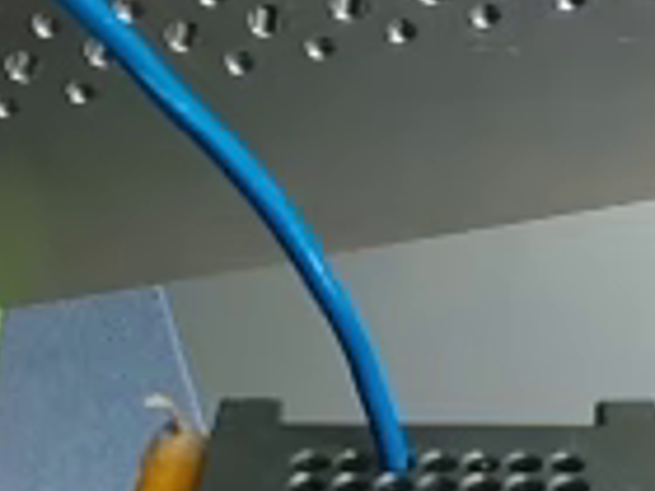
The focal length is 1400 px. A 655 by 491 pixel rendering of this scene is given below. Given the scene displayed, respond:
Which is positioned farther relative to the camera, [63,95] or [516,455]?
[63,95]

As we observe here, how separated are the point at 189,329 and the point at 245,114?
236 mm

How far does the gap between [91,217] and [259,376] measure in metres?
0.22

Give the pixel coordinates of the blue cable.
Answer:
(133, 53)

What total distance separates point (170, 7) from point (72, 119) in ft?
0.14

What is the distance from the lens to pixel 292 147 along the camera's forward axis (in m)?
0.36

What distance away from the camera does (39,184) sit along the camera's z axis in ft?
1.22

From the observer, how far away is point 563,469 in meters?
0.12

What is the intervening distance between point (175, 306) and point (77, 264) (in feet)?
0.60

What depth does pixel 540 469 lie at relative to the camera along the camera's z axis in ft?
0.39

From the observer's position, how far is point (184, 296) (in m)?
0.57

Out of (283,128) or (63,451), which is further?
(63,451)

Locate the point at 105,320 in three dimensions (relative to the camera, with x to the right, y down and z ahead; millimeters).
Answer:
(-88, 30, 567)

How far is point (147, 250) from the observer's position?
38.6 centimetres

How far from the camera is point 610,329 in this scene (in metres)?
0.62

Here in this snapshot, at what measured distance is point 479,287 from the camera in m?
0.61

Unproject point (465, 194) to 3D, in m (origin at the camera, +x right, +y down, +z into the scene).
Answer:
(0.036, -0.013, 0.367)

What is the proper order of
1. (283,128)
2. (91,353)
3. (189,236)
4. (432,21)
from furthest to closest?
(91,353) → (189,236) → (283,128) → (432,21)
